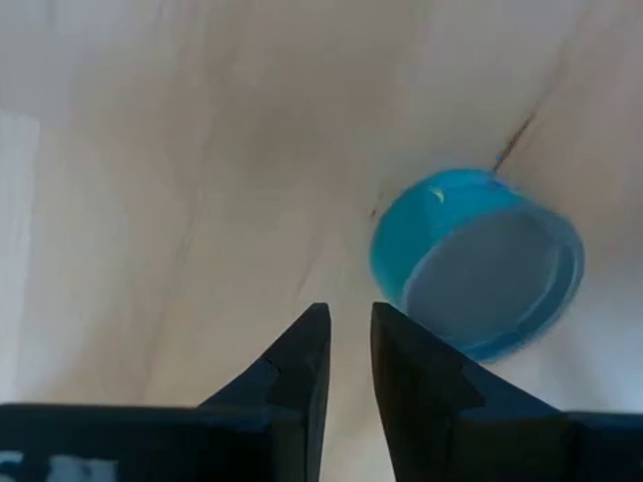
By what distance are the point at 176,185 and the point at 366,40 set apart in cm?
7.3

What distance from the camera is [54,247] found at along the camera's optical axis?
0.455 ft

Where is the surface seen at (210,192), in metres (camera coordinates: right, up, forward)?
(-0.036, 0.016, 0.141)

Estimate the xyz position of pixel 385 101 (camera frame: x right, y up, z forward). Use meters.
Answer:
(0.020, 0.044, 0.138)

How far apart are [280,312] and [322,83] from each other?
87 millimetres

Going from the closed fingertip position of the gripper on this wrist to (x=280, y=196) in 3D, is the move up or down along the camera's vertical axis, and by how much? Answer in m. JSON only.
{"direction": "up", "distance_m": 0.035}

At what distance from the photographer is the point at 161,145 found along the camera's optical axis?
130 millimetres

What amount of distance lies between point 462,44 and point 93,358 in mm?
171

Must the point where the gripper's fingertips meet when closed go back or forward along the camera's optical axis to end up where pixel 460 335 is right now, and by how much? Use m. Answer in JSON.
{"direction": "forward", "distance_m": 0.043}

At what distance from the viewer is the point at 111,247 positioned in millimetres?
143

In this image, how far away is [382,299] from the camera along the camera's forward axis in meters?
0.177

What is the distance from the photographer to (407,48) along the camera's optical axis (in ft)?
0.431

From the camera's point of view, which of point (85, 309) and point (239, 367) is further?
point (239, 367)

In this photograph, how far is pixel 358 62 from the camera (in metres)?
0.130

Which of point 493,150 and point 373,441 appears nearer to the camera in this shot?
point 493,150

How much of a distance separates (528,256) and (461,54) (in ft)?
0.220

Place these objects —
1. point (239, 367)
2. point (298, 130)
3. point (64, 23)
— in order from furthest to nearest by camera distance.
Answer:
point (239, 367) → point (298, 130) → point (64, 23)

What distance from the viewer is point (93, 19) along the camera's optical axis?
0.365ft

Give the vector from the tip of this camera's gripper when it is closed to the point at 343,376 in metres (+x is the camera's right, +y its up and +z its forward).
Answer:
(0.004, -0.041, 0.086)

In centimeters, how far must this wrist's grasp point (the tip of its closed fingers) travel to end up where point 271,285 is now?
5.9

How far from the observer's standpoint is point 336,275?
0.167 m

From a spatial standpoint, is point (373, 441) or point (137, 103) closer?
point (137, 103)

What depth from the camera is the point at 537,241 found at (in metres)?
0.138

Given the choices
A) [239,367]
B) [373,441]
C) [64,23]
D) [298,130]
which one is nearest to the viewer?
[64,23]

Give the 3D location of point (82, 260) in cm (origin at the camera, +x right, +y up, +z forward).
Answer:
(-8.1, -0.7, 14.3)

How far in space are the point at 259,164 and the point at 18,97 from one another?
0.228 ft

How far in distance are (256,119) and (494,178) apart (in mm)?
86
